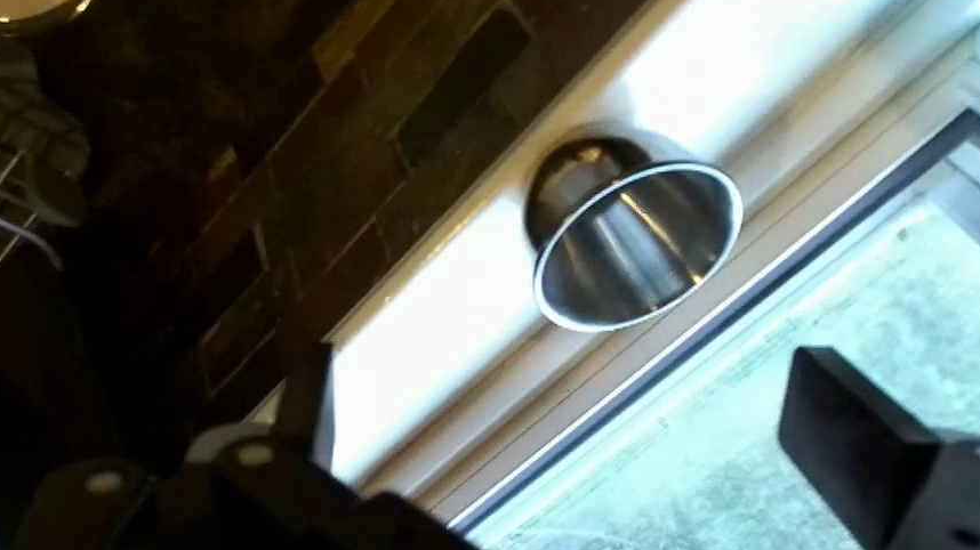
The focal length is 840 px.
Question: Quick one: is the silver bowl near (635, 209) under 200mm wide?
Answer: Yes

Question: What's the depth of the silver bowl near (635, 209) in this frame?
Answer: Approx. 0.376m

